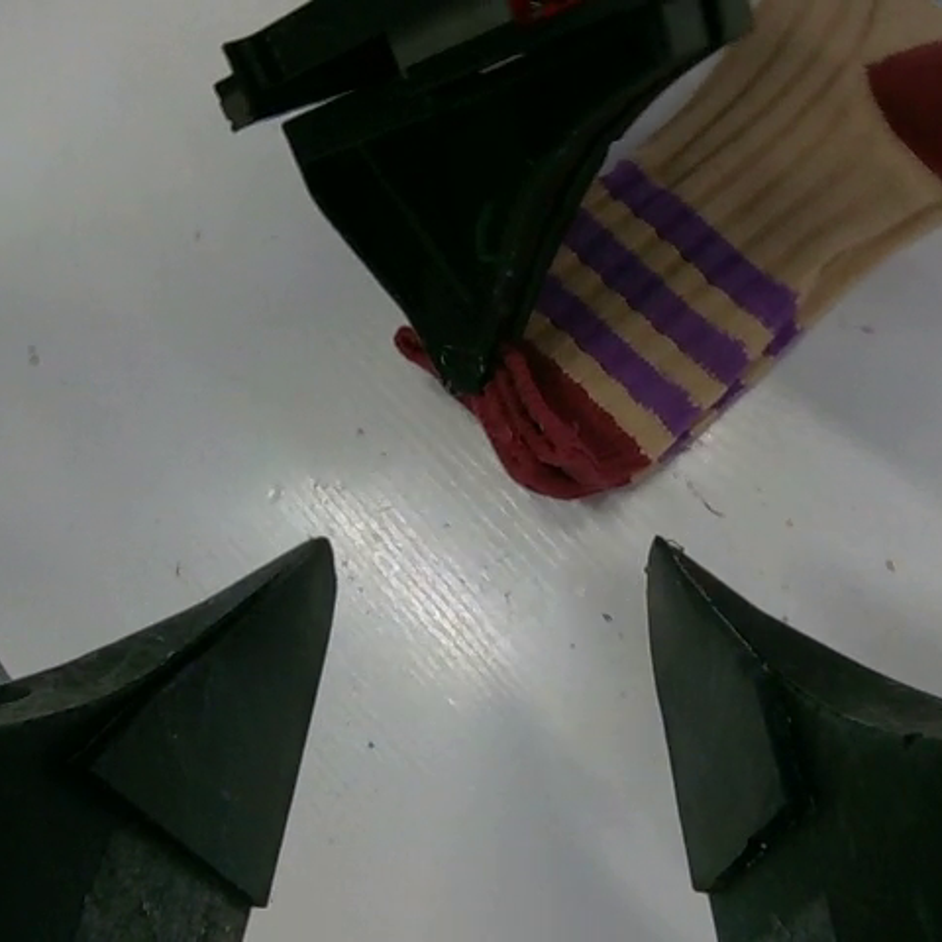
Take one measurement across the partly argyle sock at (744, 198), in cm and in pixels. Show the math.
Real size ~ 7.6 cm
Edges: (678, 116), (830, 304)
Size in the image = sqrt((830 - 678)**2 + (304 - 116)**2) = 242 px
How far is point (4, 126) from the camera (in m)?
0.331
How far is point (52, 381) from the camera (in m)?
0.297
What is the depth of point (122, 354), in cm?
29.0
